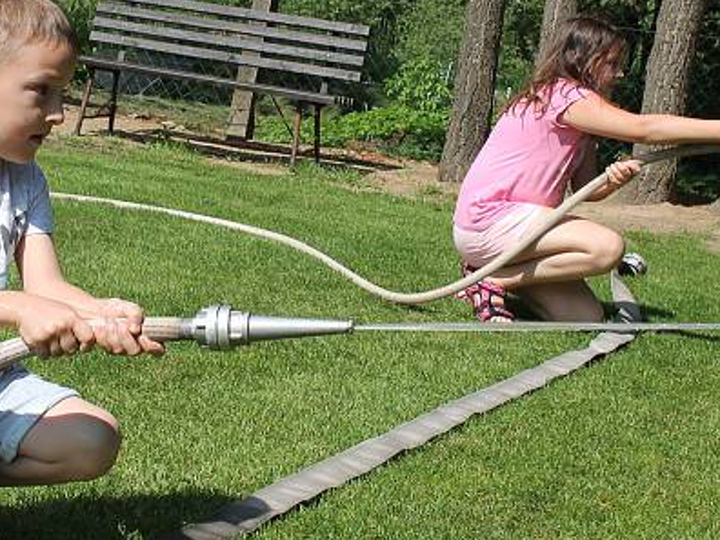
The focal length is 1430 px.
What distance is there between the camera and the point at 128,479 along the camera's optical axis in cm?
357

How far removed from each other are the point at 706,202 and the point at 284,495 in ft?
29.5

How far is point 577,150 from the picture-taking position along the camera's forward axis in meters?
6.31

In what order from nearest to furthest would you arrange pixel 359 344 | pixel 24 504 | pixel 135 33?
1. pixel 24 504
2. pixel 359 344
3. pixel 135 33

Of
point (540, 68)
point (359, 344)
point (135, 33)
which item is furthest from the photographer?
point (135, 33)

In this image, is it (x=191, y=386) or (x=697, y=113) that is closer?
(x=191, y=386)

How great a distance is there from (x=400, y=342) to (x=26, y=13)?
2882mm

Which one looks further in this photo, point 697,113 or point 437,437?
point 697,113

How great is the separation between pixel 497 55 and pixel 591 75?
516cm

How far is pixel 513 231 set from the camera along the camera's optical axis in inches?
243

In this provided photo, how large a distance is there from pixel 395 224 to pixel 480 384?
3.58 m

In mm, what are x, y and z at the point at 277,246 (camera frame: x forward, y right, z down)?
(6902, -401, -115)

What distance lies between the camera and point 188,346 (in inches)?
197

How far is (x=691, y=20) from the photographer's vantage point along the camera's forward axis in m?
10.3

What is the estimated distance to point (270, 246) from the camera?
6.88 m

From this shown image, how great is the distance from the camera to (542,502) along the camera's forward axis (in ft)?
12.5

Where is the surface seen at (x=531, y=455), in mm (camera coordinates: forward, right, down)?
(4203, 498, 539)

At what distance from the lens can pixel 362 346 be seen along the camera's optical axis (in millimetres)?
5310

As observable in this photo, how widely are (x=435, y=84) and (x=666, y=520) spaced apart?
12838 millimetres

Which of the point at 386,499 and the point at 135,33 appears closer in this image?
the point at 386,499

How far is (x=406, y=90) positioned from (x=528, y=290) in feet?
33.6

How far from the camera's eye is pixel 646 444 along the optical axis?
4485 mm

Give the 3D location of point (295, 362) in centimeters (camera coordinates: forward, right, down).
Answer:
(494, -22, 32)
